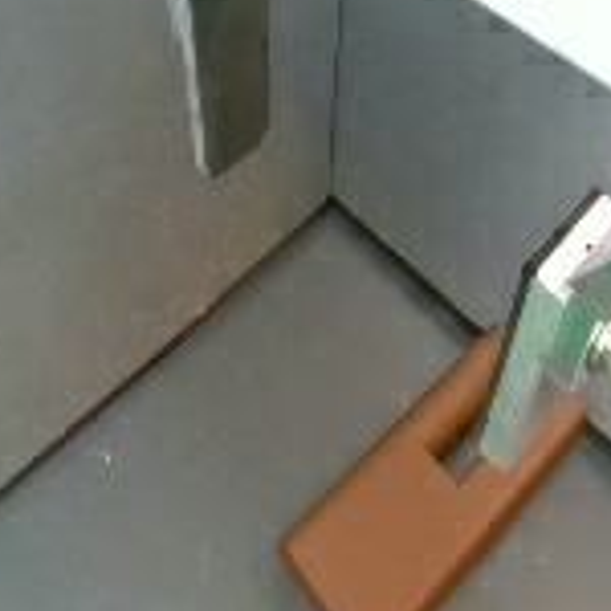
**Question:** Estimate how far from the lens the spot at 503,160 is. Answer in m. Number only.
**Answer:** 0.360

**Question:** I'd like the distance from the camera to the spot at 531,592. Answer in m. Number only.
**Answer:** 0.287

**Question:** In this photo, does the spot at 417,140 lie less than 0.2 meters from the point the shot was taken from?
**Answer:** nope

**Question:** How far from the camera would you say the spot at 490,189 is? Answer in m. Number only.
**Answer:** 0.362

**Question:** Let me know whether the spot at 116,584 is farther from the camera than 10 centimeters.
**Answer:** yep

